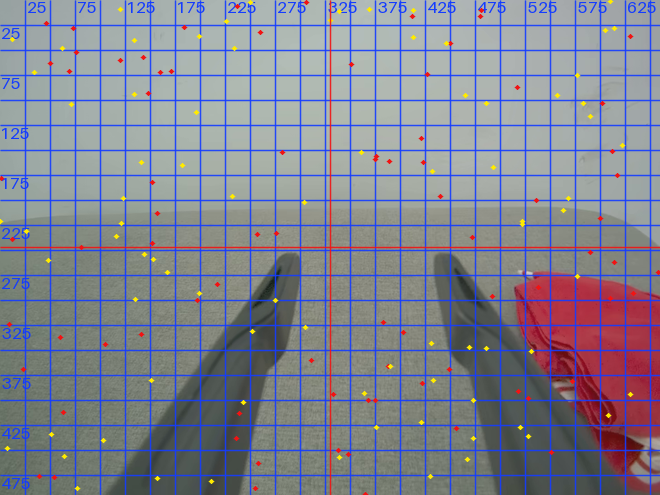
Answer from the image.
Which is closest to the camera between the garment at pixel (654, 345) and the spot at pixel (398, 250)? the garment at pixel (654, 345)
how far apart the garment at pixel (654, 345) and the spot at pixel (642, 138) approx. 51.8cm
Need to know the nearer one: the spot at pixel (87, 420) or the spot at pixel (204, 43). the spot at pixel (87, 420)
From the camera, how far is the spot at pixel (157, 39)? approx. 58.2cm
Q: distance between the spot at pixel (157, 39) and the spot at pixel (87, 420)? approx. 59.0cm
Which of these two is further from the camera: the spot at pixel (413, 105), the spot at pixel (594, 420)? the spot at pixel (413, 105)
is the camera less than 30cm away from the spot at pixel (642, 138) no
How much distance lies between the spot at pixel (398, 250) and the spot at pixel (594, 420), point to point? approx. 24.1cm
